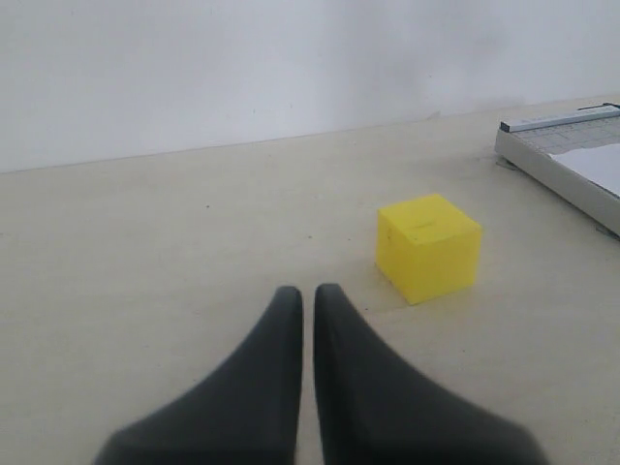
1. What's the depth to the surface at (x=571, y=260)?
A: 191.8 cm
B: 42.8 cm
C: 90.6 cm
B
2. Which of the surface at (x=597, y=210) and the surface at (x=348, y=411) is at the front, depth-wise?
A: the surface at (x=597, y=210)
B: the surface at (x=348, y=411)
B
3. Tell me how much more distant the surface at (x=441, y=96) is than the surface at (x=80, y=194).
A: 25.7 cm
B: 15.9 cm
B
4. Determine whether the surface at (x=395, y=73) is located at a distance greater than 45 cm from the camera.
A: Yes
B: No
A
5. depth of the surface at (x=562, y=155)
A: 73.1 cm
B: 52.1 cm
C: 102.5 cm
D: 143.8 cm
B
